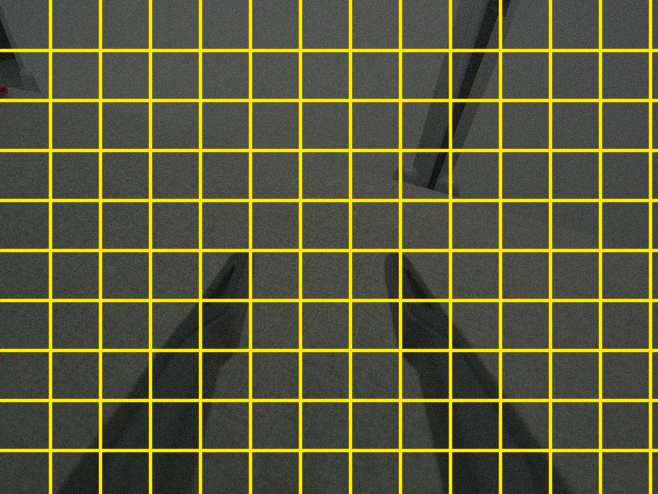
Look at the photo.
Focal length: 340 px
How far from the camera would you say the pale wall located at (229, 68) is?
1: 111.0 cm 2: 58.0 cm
2
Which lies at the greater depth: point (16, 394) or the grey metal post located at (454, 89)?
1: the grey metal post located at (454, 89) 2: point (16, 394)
1
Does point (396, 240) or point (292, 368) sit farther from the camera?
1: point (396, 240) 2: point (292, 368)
1
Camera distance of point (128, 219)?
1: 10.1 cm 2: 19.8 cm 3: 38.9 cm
2
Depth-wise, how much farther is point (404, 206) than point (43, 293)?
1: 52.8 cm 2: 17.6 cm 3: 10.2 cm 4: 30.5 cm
3
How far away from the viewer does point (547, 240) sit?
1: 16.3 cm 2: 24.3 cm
2
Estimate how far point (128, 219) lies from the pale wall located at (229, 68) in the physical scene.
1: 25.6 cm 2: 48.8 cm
2
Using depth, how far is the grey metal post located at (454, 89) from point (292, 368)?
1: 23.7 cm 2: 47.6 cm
2
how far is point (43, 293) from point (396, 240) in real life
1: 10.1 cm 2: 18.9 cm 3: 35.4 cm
2
